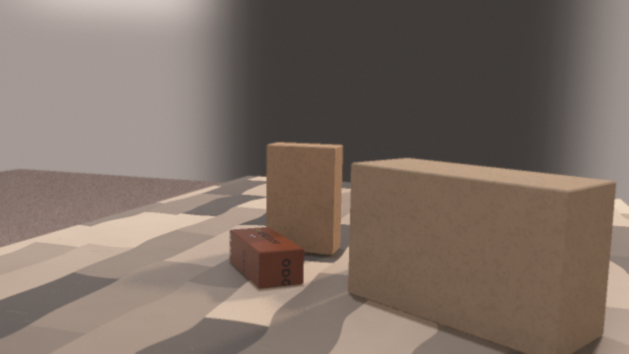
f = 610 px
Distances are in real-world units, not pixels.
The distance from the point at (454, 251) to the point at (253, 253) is 0.134 metres.
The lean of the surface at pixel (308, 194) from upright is 0 degrees.
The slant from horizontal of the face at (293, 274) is 90 degrees.
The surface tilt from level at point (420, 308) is 90 degrees.
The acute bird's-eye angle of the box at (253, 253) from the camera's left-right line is 67 degrees.
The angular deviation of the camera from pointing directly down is 82 degrees.
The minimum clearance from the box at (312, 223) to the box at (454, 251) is 0.070 metres.
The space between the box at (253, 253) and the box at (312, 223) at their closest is 0.023 metres.
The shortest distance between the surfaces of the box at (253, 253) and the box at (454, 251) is 0.032 metres.
